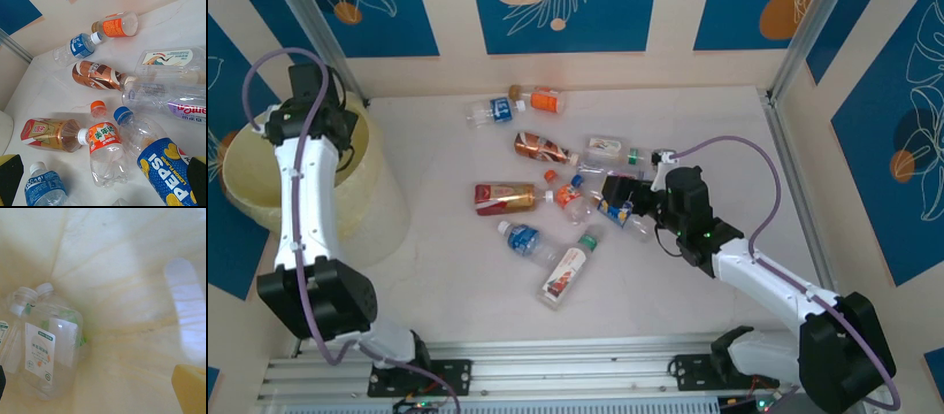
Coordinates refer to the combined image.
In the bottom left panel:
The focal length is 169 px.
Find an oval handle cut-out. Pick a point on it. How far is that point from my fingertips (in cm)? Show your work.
Where the fingertips would meet: pixel (88, 373), depth ≈ 9.4 cm
Oval handle cut-out: pixel (188, 311), depth ≈ 14.4 cm
Ahead = object depth - fingertip depth = 14.4 - 9.4 = 5.0 cm
Right of the fingertips ≈ 8.7 cm
Down from the fingertips ≈ -3.4 cm
Straight-line distance = √(ahead² + right² + down²) = √(5.0² + 8.7² + (-3.4)²) = 10.6 cm
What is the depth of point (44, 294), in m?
0.324
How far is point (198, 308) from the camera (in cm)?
13.6
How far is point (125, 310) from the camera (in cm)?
21.9
